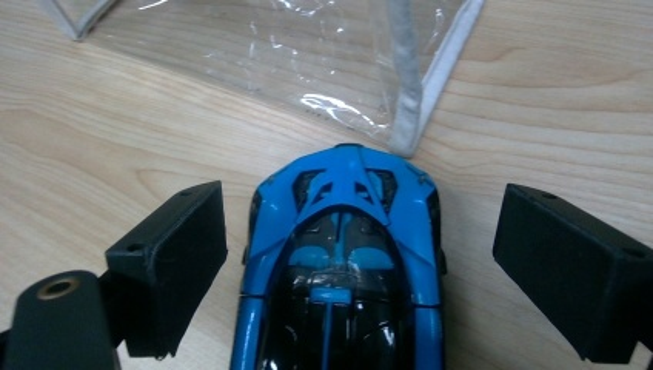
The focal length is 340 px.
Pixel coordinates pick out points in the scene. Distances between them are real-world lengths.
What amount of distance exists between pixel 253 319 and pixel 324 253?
30 mm

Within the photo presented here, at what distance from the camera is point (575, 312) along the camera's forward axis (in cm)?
6.8

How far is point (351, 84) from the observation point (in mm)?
171

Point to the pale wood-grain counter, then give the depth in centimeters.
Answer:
(116, 131), 18.5 centimeters

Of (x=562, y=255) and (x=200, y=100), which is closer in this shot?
(x=562, y=255)

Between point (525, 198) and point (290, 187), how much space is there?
7.6cm

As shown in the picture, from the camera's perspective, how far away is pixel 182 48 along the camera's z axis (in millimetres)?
208

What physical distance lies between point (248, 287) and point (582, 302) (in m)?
0.088

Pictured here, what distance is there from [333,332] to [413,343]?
0.024 meters

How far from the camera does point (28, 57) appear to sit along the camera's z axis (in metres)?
0.233

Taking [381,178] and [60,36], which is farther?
[60,36]

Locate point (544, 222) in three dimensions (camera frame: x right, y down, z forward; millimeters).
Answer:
(49, 9, 75)

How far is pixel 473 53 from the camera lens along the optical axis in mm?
167

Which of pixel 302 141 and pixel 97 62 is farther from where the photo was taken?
pixel 97 62

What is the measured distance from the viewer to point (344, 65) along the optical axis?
17.8cm

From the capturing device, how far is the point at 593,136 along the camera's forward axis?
0.450ft

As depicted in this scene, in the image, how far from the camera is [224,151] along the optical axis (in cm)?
16.6

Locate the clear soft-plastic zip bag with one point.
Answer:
(308, 53)

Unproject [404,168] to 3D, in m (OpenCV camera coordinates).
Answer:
(0.029, -0.006, 0.124)
